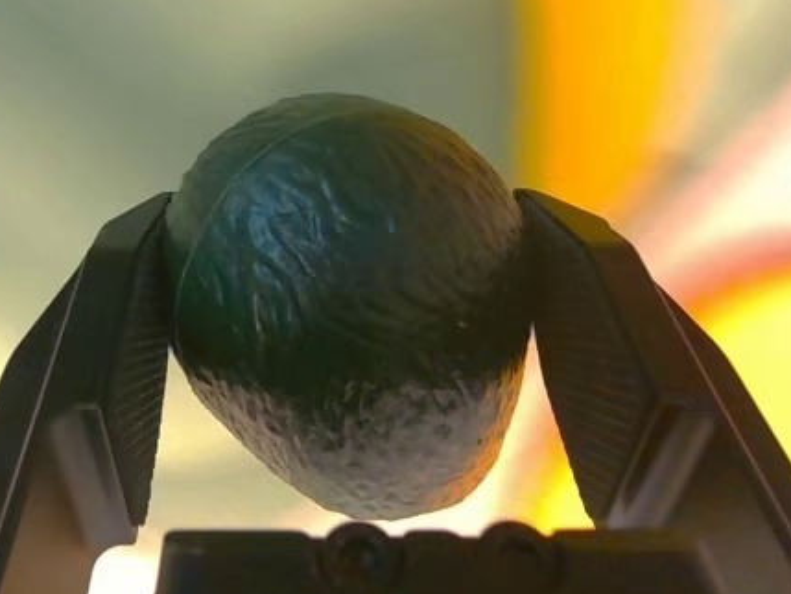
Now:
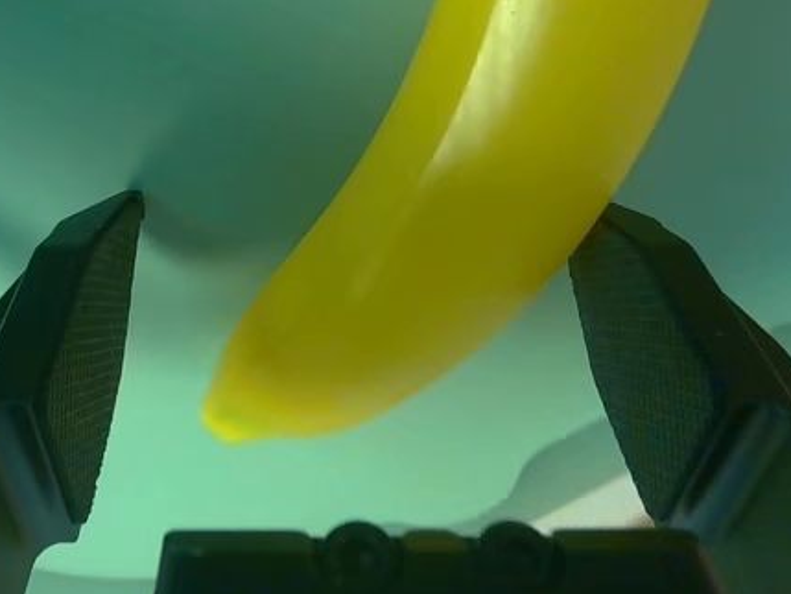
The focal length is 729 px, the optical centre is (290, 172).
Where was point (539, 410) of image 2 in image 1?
hidden
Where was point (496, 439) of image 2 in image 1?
hidden
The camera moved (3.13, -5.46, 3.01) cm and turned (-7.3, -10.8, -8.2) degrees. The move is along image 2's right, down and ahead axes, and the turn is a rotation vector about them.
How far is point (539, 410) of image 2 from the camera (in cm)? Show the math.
In image 1: hidden, so can't triangulate
Estimated depth: about 16.2 cm
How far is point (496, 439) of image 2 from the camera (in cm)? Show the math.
In image 1: hidden, so can't triangulate
Estimated depth: about 16.6 cm
